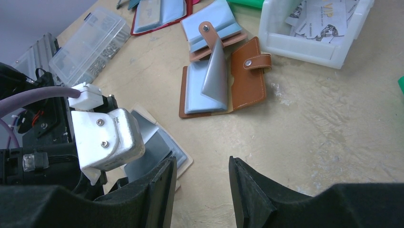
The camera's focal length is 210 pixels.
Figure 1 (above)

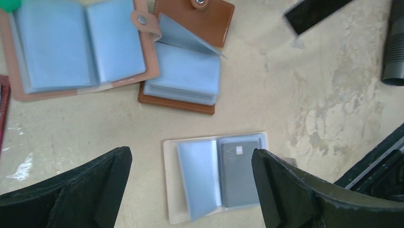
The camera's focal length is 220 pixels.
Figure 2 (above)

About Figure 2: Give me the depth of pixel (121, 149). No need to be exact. The depth is 135 mm.
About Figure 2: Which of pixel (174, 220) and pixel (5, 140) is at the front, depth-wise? The closer one is pixel (5, 140).
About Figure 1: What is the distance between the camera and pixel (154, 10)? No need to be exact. Around 485 mm.
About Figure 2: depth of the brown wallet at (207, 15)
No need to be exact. That's 290 mm.
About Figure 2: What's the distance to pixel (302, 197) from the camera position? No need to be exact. The depth is 76 mm.
